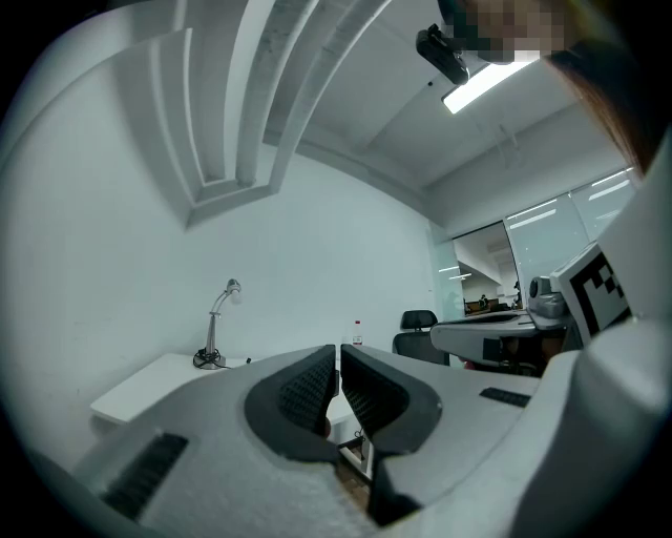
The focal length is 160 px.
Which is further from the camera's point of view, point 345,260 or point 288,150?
point 345,260

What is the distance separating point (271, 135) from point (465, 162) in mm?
3160

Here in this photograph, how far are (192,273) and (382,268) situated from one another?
138.9cm

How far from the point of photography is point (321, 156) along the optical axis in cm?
162.7

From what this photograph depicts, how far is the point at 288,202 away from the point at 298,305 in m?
0.750

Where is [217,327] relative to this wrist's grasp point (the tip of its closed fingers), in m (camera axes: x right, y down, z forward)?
(-0.656, 0.272, 0.606)

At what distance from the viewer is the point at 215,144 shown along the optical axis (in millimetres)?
646

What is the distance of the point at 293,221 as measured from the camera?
1089 mm

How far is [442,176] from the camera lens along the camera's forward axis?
94.88 inches

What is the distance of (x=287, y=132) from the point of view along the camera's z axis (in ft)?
2.171

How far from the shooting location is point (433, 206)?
2677mm

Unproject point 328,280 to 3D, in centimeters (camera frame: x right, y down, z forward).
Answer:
(-6.0, 8.5, 110.0)

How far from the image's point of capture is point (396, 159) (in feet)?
7.558

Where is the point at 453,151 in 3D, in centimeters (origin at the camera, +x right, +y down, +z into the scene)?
(196.7, -196.6, 196.0)

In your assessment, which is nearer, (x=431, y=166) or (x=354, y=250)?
(x=354, y=250)

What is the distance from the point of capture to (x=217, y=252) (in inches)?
31.78

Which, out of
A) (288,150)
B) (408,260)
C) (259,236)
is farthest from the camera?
(408,260)

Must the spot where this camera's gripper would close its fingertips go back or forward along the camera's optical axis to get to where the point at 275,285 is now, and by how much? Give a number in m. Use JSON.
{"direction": "forward", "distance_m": 0.816}

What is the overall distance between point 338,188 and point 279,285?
1.020 m

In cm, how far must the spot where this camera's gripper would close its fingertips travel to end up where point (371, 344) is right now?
117.6

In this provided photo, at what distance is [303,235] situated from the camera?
43.22 inches

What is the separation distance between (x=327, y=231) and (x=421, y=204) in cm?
216.2

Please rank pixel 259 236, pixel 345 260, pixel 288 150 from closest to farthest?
pixel 288 150
pixel 259 236
pixel 345 260

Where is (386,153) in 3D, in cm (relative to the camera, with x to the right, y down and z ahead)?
(82.6, -187.9, 221.8)

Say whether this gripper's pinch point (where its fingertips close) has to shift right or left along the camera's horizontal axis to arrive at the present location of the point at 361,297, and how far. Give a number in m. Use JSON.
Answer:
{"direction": "right", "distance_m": 0.184}

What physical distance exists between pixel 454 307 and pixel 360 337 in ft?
5.521

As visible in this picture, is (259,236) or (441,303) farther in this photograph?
(441,303)
